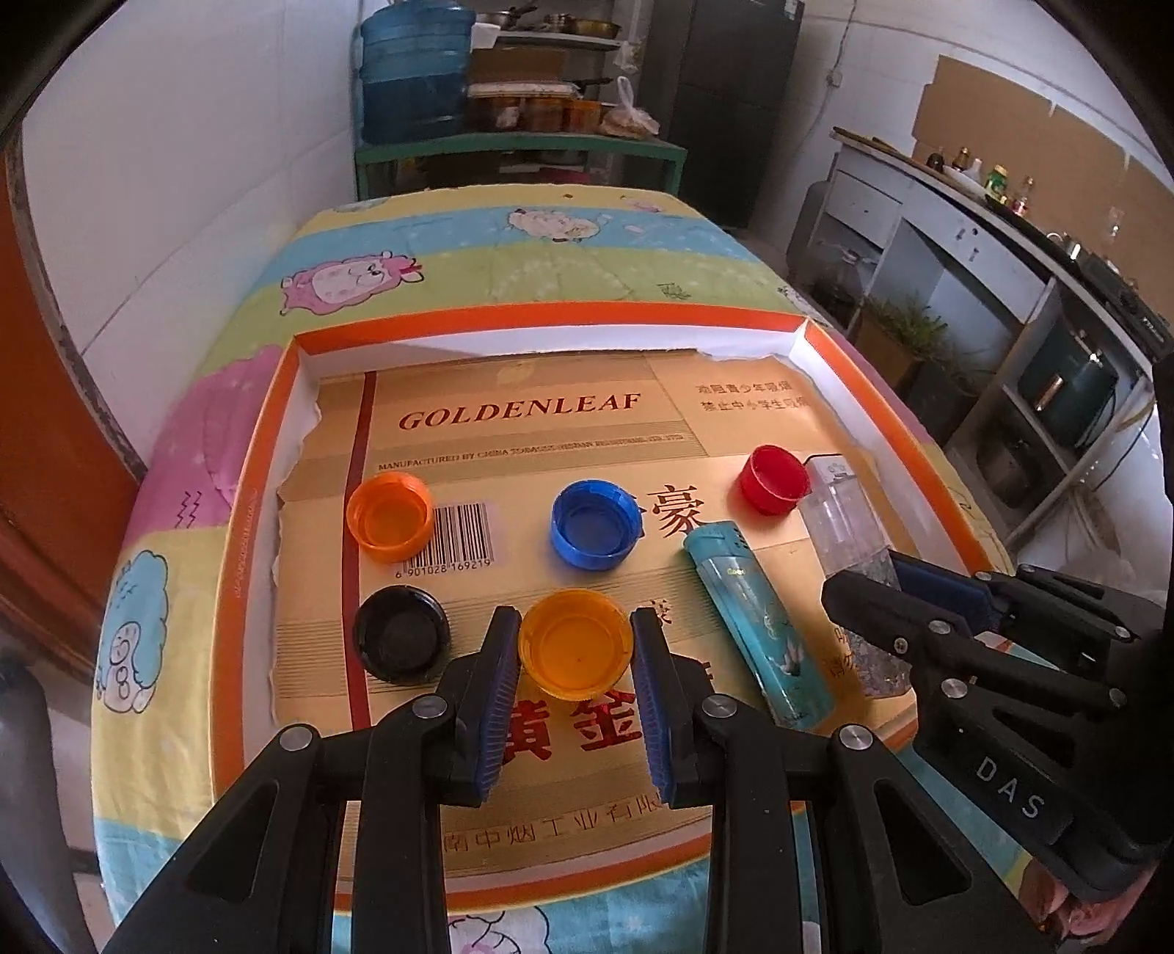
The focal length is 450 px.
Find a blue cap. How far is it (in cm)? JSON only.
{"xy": [594, 525], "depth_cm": 16.1}
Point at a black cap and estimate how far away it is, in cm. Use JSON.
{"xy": [400, 635], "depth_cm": 12.2}
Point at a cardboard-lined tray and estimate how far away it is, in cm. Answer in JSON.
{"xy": [249, 514], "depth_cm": 12.8}
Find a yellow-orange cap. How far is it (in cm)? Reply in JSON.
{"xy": [577, 652], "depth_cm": 11.7}
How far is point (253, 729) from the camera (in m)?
0.10
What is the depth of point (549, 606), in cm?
11.8
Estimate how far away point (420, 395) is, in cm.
20.3
